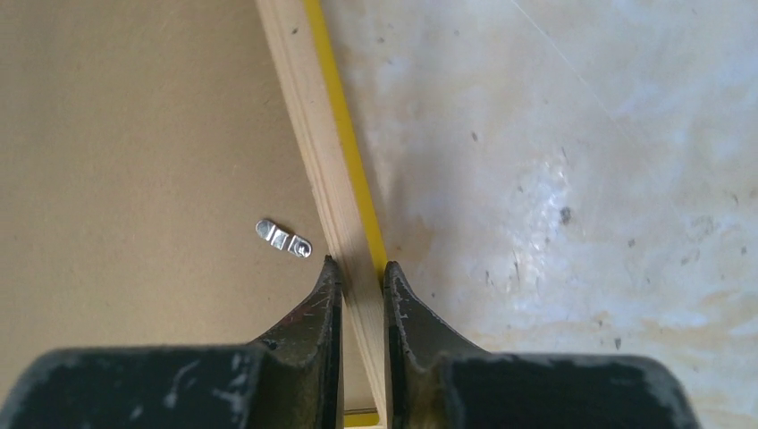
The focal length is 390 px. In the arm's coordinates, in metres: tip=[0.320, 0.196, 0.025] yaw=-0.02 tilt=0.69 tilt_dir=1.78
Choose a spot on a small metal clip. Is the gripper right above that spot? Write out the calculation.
Small metal clip: at (269, 231)
Going straight down, the gripper lands at: (373, 263)
Gap right in the image ~ -0.042 m
Gap up in the image ~ 0.012 m
Image right, in the arm's axes = (cos(yaw), sin(yaw)) = (cos(-0.02), sin(-0.02)) = (1.000, -0.020)
Image up, in the arm's axes = (-sin(yaw), cos(yaw)) = (0.020, 1.000)
Move = gap right * image right + gap up * image up = -0.042 * (1.000, -0.020) + 0.012 * (0.020, 1.000) = (-0.042, 0.013) m
New position = tip + move = (0.320, 0.196) + (-0.042, 0.013) = (0.278, 0.209) m
Distance to move = sqrt((-0.042)**2 + 0.013**2) = 0.044 m
Lined up (within 0.02 m)? 0.044 >= 0.02, so no
